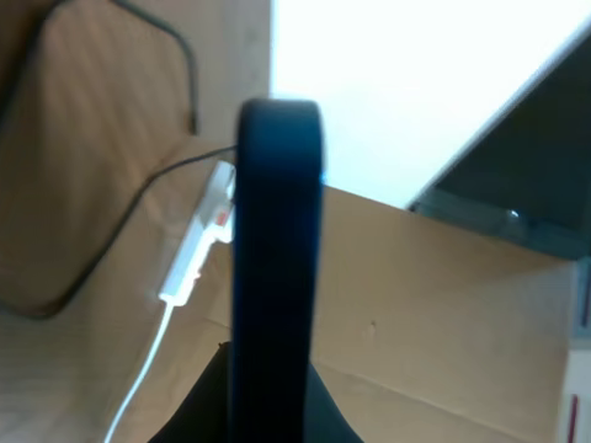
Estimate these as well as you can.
Work out how far the point at [72, 398] is from the camera's viewpoint. Reply in plain English.
Answer: The point at [72, 398] appears at a camera distance of 0.356 m.
how far away is the point at [527, 202] from the camera in this shot
Reply in plain English.
Answer: From where the picture was taken, the point at [527, 202] is about 2.661 m away.
Measured from the camera, is the point at [462, 307] farther than the point at [273, 201]? Return a boolean.
Answer: True
How far off is the point at [72, 398] from the point at [462, 307]? Reply in plain English.
Answer: A string stretched from the point at [462, 307] to the point at [72, 398] would measure 0.833 m.
So how far away from us is the point at [12, 330] in this picture? Reply in plain English.
Answer: The point at [12, 330] lies at roughly 0.236 m from the camera.
